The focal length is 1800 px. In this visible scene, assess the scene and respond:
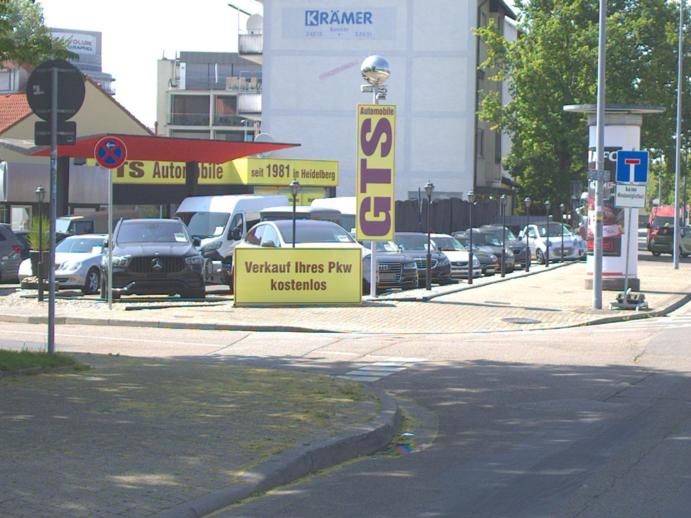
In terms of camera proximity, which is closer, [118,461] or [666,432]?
[118,461]

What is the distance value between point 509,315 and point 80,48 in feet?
43.2

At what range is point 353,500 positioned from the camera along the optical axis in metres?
10.8

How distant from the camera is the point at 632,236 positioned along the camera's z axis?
4196 centimetres

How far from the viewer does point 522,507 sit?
10.5 m

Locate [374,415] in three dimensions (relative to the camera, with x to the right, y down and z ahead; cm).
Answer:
(23, 123, 1421)

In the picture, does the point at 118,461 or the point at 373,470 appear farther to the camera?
the point at 373,470

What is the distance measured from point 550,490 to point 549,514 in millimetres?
798

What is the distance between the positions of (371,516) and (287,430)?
9.02 ft

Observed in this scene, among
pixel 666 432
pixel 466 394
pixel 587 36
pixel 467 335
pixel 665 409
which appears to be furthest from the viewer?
pixel 587 36

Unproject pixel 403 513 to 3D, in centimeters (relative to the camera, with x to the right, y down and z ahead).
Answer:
(33, 146, 1033)

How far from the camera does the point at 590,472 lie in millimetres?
11969

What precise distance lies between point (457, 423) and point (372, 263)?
18606 mm

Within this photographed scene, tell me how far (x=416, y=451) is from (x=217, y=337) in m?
12.4

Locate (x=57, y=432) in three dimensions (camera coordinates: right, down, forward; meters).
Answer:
(-1.96, 1.18, 12.25)

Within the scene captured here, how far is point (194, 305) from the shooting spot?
1316 inches

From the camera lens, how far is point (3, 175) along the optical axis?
59.0 m

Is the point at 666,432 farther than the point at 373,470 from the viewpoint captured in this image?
Yes

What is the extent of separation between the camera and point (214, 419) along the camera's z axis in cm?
1357

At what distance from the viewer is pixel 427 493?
11180mm

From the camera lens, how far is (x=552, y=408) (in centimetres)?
1587

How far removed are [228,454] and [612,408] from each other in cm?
502

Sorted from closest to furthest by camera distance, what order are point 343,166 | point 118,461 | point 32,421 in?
point 118,461, point 32,421, point 343,166
